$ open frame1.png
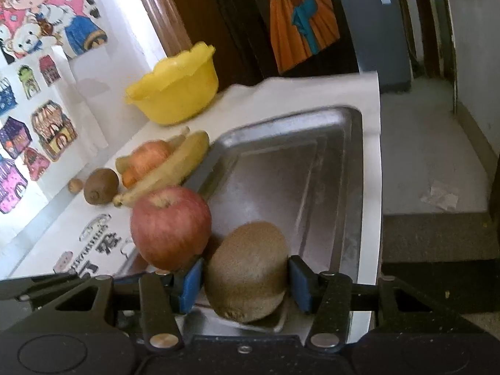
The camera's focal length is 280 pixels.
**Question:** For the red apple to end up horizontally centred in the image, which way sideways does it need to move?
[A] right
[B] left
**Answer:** A

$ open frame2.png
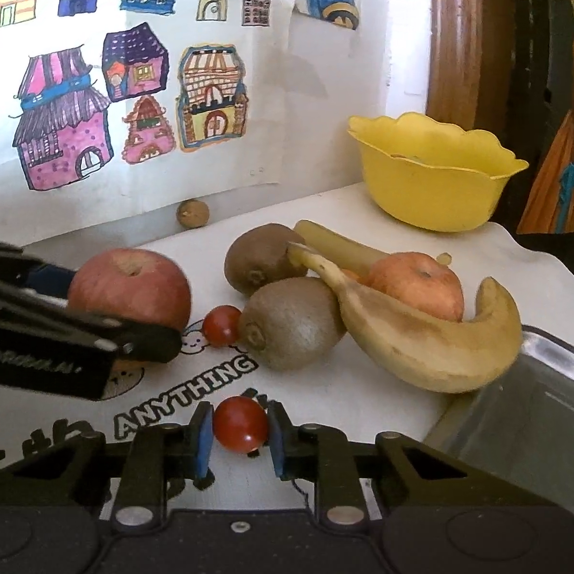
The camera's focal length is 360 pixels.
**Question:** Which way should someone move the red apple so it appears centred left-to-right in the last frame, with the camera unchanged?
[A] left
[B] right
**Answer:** A

